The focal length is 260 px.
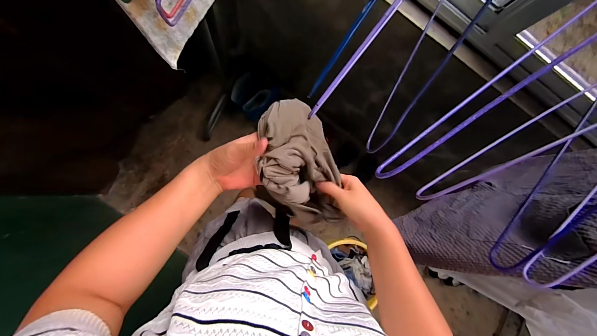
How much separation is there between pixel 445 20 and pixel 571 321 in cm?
67.5

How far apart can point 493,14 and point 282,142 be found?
0.627m

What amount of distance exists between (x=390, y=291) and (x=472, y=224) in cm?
20.2

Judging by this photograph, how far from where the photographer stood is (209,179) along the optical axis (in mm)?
363

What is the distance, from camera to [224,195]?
1.389m

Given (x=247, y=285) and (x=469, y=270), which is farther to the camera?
(x=469, y=270)

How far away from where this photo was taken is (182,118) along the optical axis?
4.284ft

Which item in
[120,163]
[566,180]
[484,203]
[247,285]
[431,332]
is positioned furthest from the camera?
[120,163]

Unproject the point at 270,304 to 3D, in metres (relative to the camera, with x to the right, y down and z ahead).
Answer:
(-0.026, 0.131, 0.248)

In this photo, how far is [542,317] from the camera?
1.574 feet

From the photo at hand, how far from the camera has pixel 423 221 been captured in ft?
1.911

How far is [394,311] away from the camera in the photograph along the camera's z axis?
38.0 cm

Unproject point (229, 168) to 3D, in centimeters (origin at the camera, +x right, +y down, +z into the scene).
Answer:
(-9.2, 0.0, 34.9)

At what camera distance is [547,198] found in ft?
1.398

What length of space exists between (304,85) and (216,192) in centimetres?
92.6

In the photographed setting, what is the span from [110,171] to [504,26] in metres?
1.560

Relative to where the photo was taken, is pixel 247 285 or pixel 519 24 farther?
pixel 519 24

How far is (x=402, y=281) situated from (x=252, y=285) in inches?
9.40

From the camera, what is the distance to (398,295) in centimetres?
38.3

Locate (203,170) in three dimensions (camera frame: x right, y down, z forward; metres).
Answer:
(-0.131, 0.003, 0.359)

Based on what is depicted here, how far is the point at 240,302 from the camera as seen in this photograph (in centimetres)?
23.6

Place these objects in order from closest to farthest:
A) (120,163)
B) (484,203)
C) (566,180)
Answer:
(566,180)
(484,203)
(120,163)

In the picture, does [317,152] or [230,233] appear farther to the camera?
[230,233]
